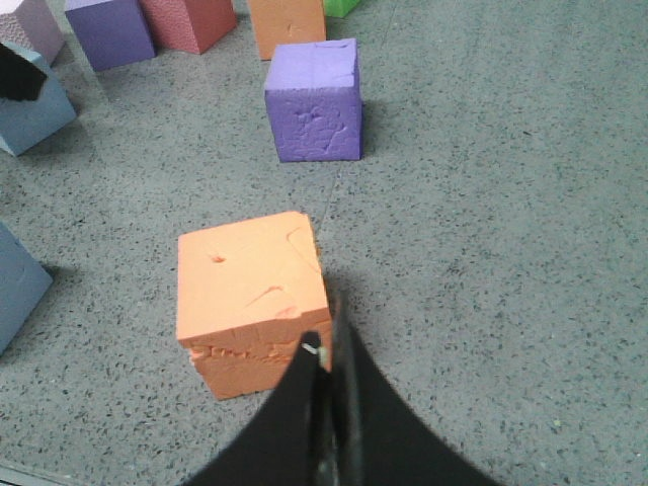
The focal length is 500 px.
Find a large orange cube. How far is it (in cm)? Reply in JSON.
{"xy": [250, 284], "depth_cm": 21.6}
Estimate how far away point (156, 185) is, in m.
0.36
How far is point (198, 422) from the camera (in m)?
0.24
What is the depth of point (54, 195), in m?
0.37
